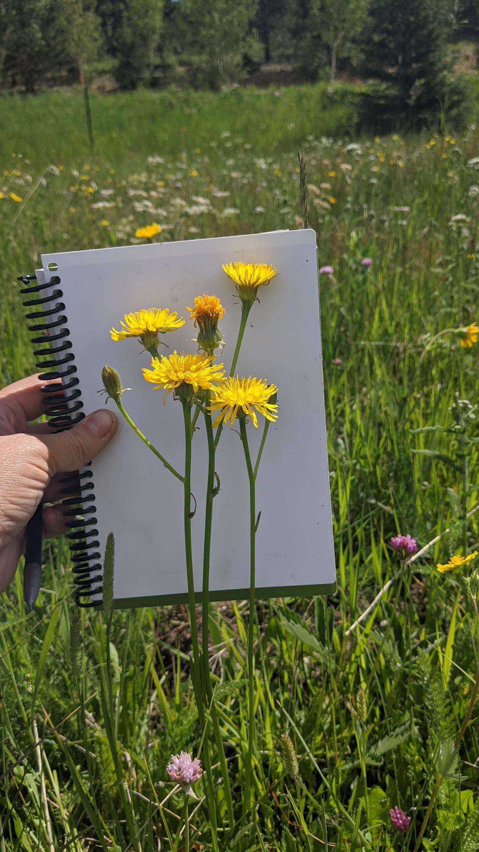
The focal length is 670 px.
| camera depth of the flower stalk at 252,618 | 12.3 inches. |
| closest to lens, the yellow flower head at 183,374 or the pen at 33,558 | The yellow flower head. |
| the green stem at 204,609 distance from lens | 12.1 inches. |
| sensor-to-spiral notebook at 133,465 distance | 15.7 inches. |
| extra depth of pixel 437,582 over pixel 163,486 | 3.5 inches. |
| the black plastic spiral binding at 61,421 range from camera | 16.2 inches. |
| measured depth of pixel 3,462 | 15.8 inches. |
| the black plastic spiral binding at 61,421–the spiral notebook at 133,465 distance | 2.2 inches. |
